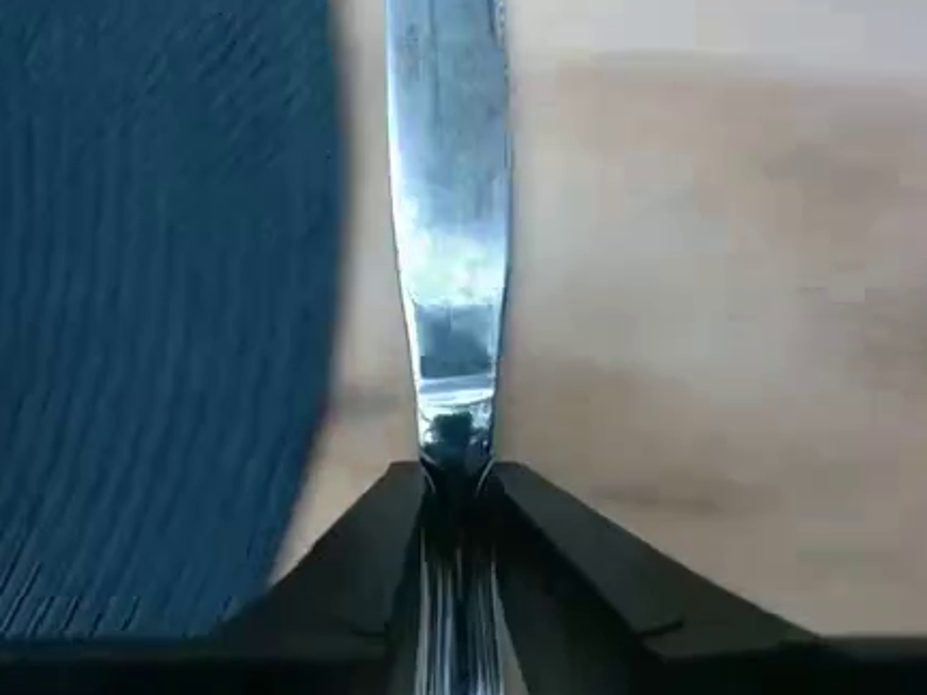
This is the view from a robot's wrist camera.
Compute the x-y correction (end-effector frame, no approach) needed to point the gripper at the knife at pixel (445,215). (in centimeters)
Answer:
left by 0.1 cm, up by 4.0 cm
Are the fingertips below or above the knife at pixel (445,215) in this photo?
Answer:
below
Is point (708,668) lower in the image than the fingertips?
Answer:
yes
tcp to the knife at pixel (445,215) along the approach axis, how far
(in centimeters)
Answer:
1.7 cm
